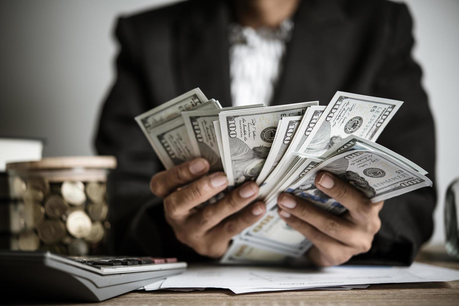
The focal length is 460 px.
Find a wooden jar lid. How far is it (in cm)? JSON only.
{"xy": [66, 163], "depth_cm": 39.3}
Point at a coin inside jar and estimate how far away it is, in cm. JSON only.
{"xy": [52, 231], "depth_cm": 39.9}
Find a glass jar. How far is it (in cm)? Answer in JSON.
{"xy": [59, 204], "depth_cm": 39.8}
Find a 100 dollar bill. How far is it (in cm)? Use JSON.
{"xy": [361, 177], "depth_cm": 31.8}
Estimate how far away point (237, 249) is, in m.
0.394
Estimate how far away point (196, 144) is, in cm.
35.0
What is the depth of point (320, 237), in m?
0.365
